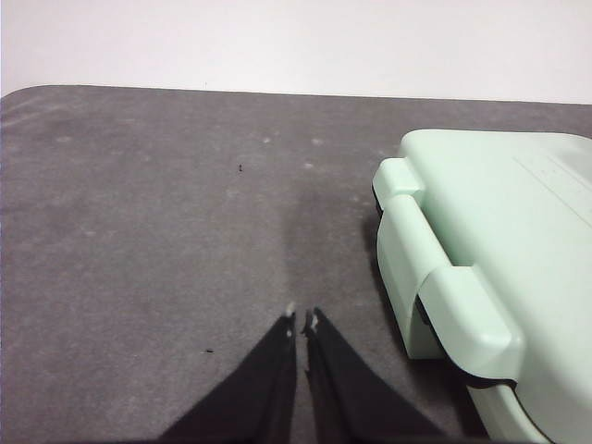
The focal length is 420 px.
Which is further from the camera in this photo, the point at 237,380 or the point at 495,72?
the point at 495,72

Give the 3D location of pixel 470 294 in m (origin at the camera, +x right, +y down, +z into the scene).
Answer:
(0.076, 0.033, 0.193)

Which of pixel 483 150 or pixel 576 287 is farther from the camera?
pixel 483 150

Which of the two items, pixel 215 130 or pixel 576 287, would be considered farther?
pixel 215 130

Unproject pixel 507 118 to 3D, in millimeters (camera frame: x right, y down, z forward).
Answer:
(309, -157, 639)

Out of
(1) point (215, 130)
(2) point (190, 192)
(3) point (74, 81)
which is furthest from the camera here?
(3) point (74, 81)

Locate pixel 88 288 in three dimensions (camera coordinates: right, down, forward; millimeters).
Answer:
(-146, 45, 288)

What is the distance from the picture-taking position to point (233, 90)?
2.214 feet

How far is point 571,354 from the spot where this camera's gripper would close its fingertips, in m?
0.11

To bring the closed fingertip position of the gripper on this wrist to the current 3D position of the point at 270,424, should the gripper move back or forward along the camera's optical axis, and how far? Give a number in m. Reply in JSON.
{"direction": "back", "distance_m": 0.043}

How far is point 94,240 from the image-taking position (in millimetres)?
331

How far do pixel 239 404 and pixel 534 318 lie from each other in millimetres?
143

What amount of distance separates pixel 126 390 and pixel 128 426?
22 mm

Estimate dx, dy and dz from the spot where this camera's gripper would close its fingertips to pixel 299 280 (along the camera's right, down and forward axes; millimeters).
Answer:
(-4, 13, 184)

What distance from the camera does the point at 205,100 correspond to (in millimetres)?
637

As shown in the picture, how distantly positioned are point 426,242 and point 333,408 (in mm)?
167

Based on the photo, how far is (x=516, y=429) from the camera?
171 mm

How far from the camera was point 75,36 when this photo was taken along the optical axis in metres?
0.61

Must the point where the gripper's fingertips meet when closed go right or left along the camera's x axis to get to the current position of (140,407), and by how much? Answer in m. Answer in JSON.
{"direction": "left", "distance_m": 0.085}

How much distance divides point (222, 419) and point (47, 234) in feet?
1.06

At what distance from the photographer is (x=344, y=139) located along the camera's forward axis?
1.768ft

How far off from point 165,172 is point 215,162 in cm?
5.5

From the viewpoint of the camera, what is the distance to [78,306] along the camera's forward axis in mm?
274

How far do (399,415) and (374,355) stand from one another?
0.627 ft

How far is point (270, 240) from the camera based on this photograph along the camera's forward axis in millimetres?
345

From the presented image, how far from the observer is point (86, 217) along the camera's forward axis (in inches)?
14.06

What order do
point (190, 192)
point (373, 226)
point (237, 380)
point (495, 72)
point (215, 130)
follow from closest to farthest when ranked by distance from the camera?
point (237, 380), point (373, 226), point (190, 192), point (215, 130), point (495, 72)
